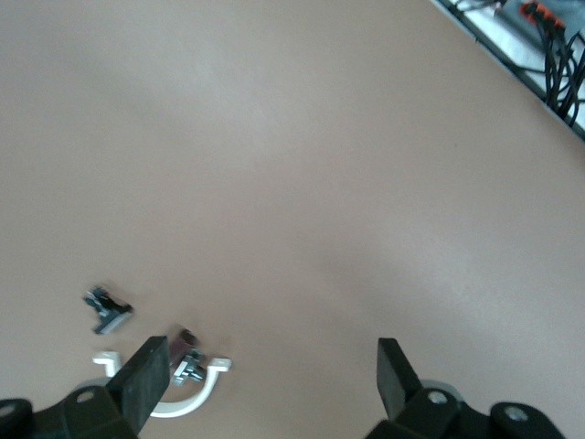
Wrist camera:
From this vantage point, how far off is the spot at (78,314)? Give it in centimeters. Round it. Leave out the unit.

53

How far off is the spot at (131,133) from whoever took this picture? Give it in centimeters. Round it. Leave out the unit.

49

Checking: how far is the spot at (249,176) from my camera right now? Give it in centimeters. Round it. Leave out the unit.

50

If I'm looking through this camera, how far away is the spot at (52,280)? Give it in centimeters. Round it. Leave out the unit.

53

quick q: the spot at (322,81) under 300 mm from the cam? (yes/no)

No

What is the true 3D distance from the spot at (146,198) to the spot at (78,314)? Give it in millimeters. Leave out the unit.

211

